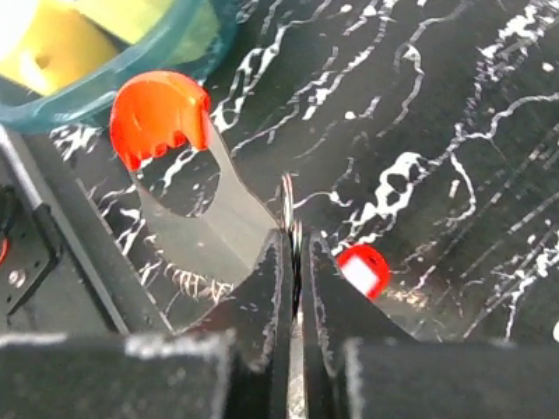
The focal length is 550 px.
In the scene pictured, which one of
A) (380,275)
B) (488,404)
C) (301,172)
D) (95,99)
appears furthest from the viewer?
(95,99)

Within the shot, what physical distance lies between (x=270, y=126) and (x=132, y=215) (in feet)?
0.459

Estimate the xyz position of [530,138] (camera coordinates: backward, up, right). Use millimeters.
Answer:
(-300, 40, 141)

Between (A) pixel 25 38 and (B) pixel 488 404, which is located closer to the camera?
(B) pixel 488 404

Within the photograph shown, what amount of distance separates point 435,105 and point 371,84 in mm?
50

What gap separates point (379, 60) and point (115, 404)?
0.361 meters

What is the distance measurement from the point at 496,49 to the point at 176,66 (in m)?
0.235

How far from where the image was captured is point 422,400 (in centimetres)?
3.6

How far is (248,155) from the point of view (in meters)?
0.405

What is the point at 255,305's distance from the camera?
9.5 cm

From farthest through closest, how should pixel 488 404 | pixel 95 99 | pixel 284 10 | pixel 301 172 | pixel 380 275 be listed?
pixel 284 10
pixel 95 99
pixel 301 172
pixel 380 275
pixel 488 404

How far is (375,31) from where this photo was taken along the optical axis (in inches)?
14.82

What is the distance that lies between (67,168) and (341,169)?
11.28 inches

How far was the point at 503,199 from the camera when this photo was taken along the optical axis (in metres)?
0.299

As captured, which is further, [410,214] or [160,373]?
[410,214]

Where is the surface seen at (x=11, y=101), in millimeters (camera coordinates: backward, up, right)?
(-464, 92, -226)

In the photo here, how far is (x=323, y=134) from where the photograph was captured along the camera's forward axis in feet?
1.231

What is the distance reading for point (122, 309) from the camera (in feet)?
1.426

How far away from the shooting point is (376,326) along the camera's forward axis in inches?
3.40

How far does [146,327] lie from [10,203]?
0.202 m

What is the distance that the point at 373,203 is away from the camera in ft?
1.117

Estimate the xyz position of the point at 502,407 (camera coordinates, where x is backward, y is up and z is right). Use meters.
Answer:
(-0.032, -0.011, 0.013)
